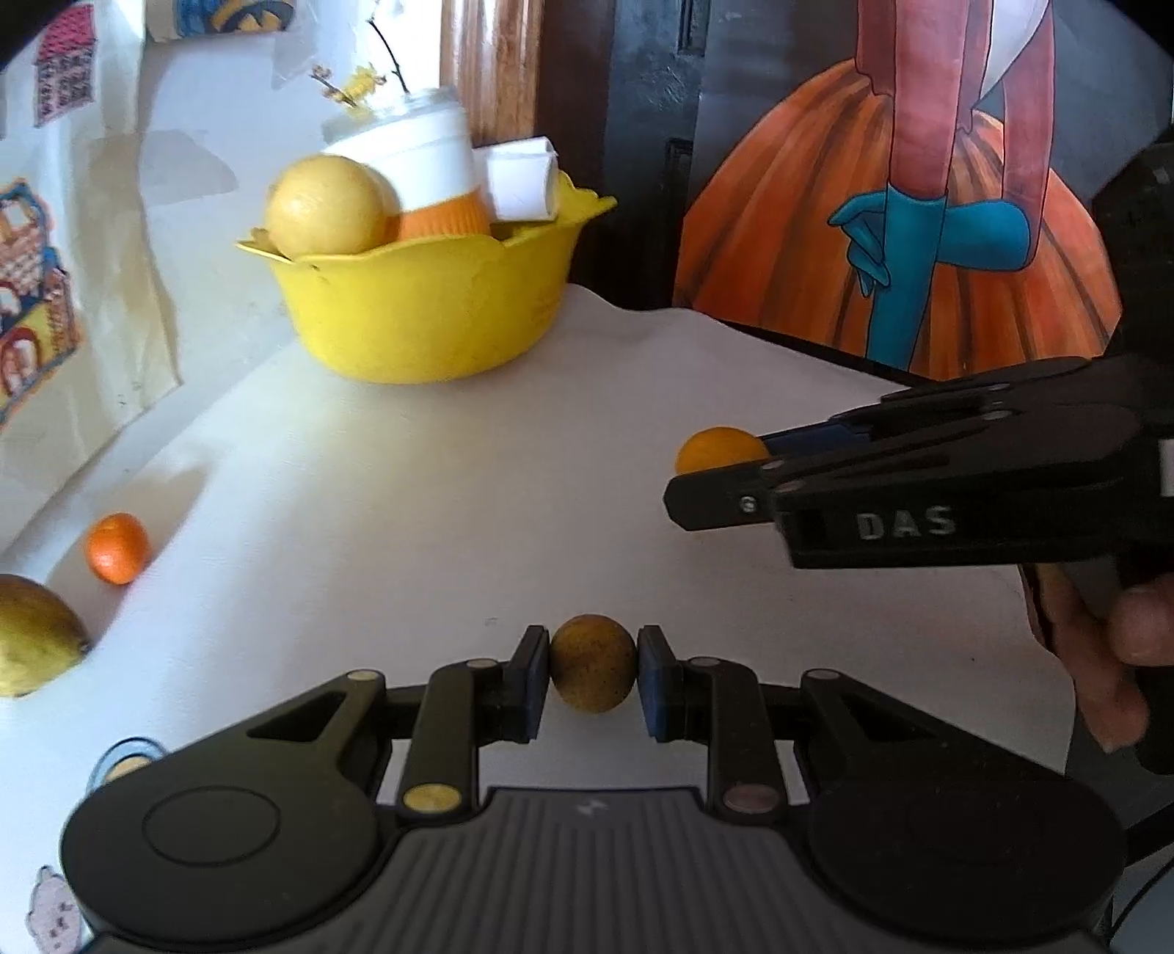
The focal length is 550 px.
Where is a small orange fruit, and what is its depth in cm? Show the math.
Location: (711, 448)
Endpoints: (677, 454), (760, 439)
Apparent span = sqrt((760 - 677)**2 + (454 - 439)**2) = 84 px
Actual span ~ 2.9 cm
Distance from the camera = focal length * actual span / apparent span = 550 * 2.9 / 84 = 19.0 cm
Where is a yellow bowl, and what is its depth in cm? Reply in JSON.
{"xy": [442, 306], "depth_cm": 23.8}
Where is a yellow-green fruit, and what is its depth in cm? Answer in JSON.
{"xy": [593, 650], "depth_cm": 13.3}
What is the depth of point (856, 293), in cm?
52.9
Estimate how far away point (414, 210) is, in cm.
23.1
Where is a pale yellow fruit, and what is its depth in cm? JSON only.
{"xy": [323, 207], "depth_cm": 18.5}
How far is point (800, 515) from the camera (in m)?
0.109
